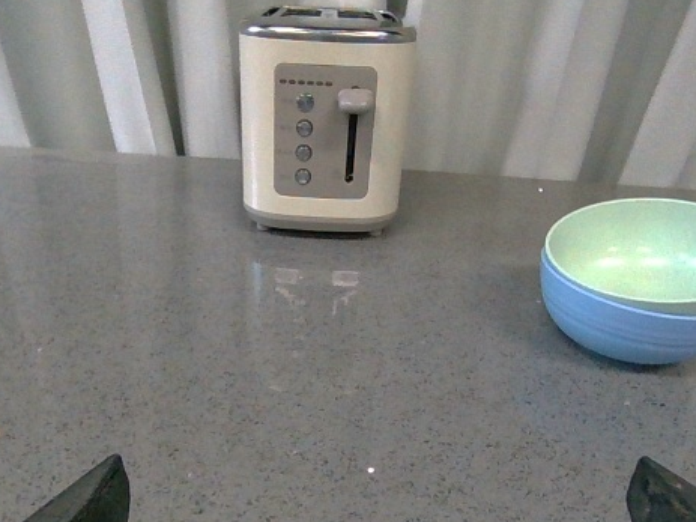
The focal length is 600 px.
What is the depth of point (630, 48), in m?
0.705
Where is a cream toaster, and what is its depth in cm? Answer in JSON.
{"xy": [325, 71], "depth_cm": 48.4}
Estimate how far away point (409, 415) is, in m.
0.354
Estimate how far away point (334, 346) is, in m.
0.413
